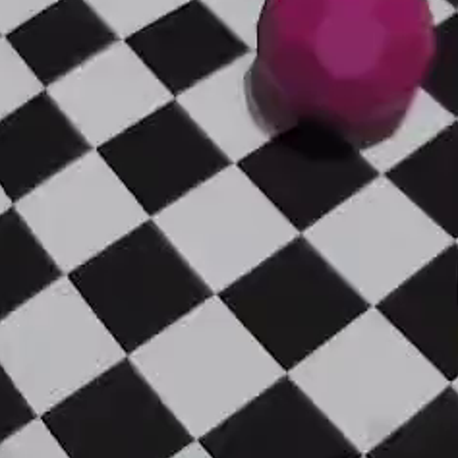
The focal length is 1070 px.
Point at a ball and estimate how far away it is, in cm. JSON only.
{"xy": [346, 31], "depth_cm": 18.8}
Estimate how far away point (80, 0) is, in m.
0.23
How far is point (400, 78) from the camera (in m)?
0.19
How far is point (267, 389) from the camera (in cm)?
17.7
